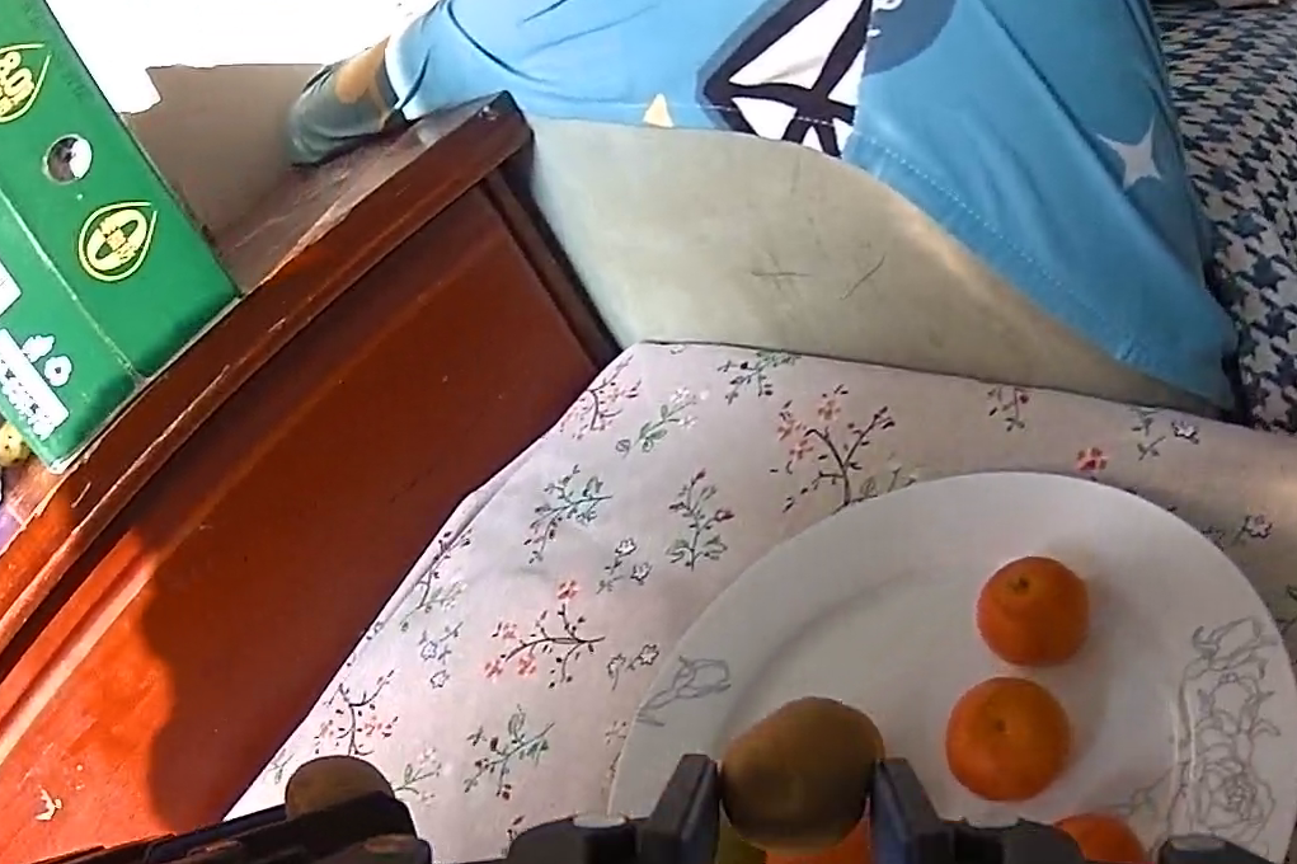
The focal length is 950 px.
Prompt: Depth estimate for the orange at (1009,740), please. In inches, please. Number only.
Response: 9.2

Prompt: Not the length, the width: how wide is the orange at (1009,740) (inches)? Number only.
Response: 1.3

